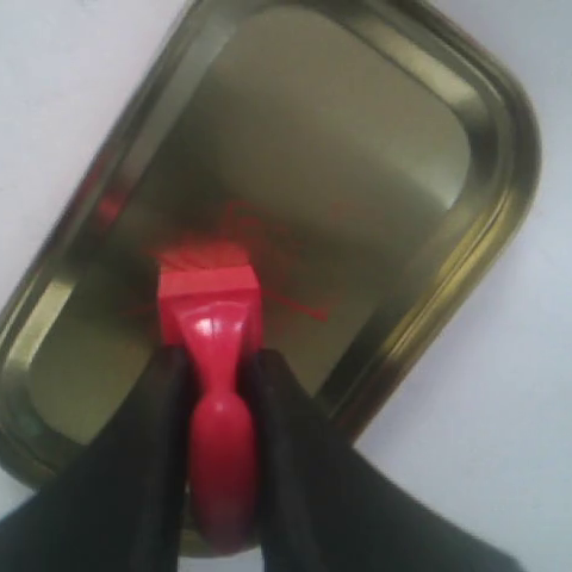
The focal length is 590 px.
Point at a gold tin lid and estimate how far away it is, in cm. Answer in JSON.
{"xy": [482, 203], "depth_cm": 14.2}
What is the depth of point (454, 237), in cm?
14.4
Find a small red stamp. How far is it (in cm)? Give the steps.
Pixel: (209, 292)
Edge pixels: (207, 243), (222, 547)
Size in pixels = √((222 − 207)² + (547 − 243)²) = 304 px
True size ≈ 6.5 cm
Distance = focal length × true size ÷ size in pixels = 590 × 6.5 ÷ 304 = 12.6 cm
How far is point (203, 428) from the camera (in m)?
0.097
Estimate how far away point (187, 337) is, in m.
0.109
